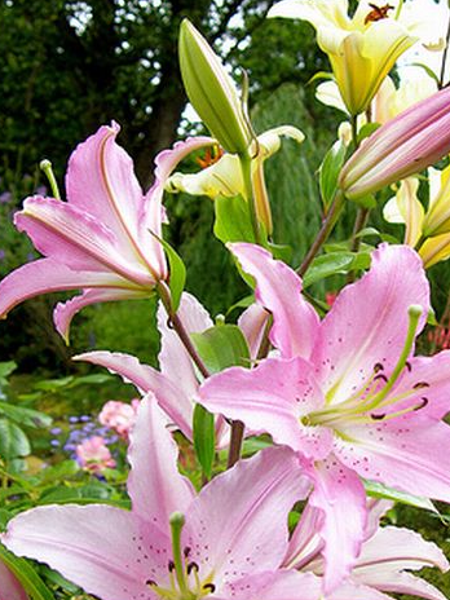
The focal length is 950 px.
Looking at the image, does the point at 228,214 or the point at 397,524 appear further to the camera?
the point at 397,524

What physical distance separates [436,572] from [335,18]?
1.44 meters

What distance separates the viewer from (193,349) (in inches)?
20.7

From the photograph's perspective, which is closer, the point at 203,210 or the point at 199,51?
the point at 199,51

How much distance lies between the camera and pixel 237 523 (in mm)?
450

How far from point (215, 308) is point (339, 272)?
13.2 ft

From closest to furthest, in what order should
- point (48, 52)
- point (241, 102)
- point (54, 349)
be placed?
point (241, 102), point (54, 349), point (48, 52)

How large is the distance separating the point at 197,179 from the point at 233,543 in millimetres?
254

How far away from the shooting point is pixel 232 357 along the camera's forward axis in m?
0.51

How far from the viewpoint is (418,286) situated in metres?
0.47

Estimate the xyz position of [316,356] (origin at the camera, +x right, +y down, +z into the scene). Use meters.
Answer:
(0.05, 0.03, 0.47)

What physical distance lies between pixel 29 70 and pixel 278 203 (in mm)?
3421

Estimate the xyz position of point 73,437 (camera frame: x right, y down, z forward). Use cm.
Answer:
(-41, 37, 256)

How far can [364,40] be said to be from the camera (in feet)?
1.73

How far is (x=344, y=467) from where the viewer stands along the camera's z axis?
44 centimetres

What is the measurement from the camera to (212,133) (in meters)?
0.52

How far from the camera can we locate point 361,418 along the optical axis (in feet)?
1.57

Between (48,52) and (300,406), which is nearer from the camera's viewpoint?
(300,406)

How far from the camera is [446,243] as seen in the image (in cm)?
62

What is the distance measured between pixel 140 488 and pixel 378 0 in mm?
312

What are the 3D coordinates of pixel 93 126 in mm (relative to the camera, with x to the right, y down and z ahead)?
(-970, -1287, 7163)

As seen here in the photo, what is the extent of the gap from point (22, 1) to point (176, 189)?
248 inches

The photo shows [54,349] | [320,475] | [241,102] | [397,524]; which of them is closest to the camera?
[320,475]
